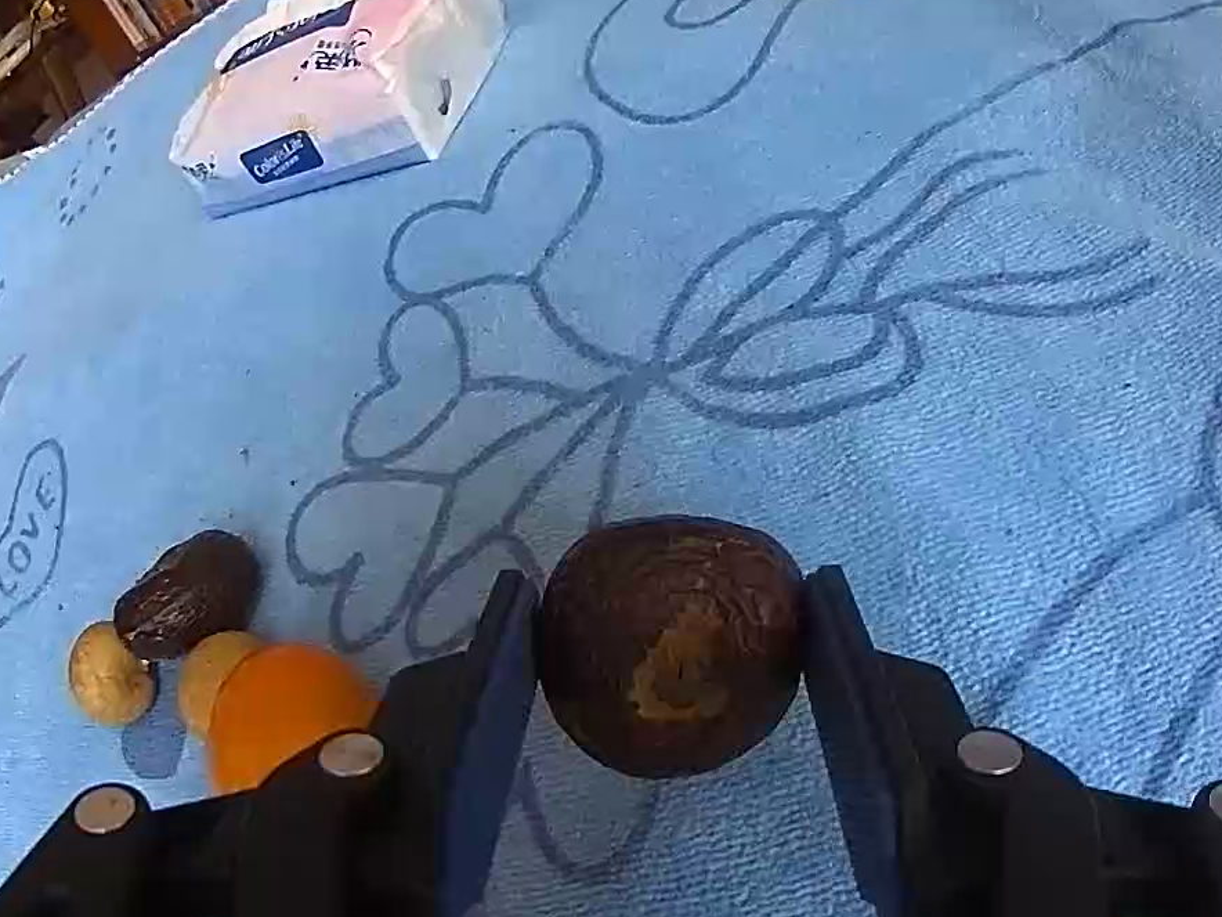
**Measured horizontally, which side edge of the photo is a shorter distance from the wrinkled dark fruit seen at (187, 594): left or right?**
Left

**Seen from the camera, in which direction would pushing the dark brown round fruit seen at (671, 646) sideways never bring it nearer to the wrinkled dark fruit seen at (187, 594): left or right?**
Right

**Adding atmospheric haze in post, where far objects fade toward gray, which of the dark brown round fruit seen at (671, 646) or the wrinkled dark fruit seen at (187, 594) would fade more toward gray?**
The wrinkled dark fruit

